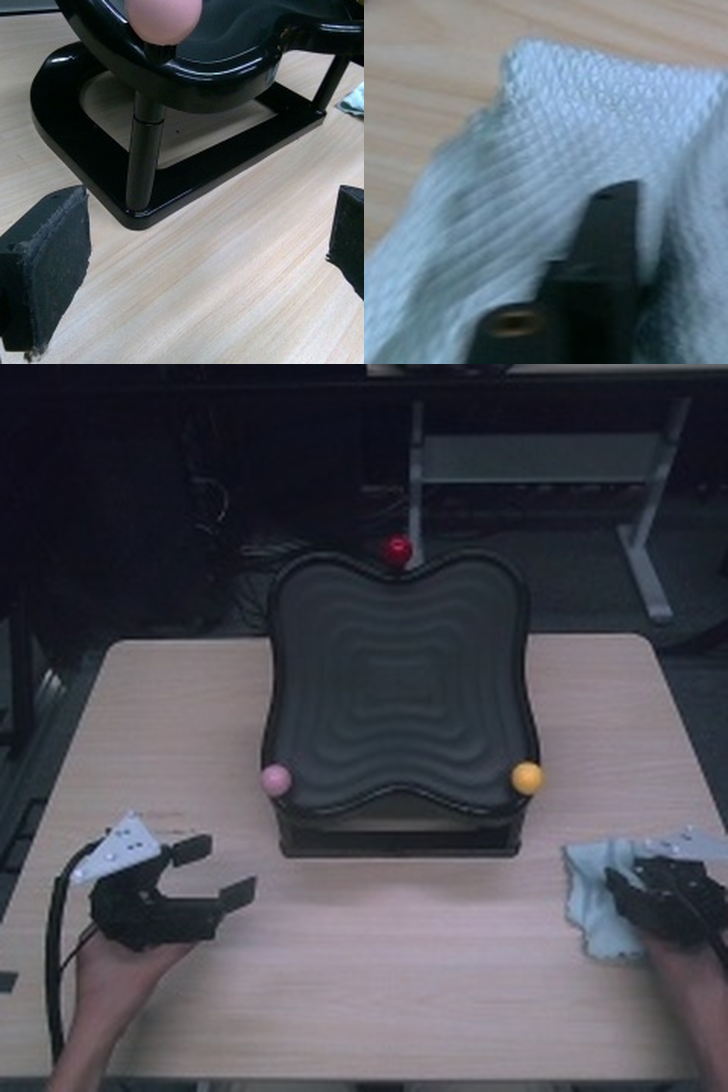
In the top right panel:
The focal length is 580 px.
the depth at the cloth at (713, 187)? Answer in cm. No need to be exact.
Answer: 9 cm.
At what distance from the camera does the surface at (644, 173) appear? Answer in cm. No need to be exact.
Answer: 10 cm.
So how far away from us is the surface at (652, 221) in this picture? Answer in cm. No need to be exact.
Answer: 9 cm.
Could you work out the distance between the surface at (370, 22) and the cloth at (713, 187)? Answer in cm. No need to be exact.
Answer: 11 cm.
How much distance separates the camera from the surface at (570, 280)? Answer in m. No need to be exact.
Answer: 0.07 m.
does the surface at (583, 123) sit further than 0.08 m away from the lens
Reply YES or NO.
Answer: YES.
